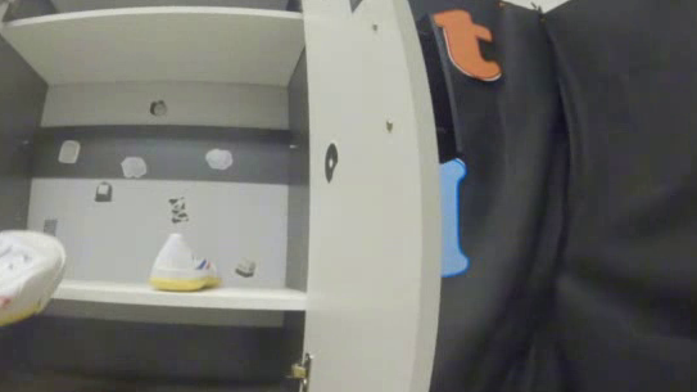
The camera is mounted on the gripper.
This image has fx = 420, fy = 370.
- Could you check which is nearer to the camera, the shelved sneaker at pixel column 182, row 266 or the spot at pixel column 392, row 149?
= spot at pixel column 392, row 149
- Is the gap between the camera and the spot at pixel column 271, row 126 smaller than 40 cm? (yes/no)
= no
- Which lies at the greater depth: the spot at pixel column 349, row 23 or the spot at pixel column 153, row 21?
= spot at pixel column 153, row 21
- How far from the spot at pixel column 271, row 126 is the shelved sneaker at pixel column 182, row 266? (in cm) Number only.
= 44.7
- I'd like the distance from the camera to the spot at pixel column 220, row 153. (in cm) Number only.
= 77.7
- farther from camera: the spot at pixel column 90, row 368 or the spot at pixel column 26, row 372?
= spot at pixel column 90, row 368
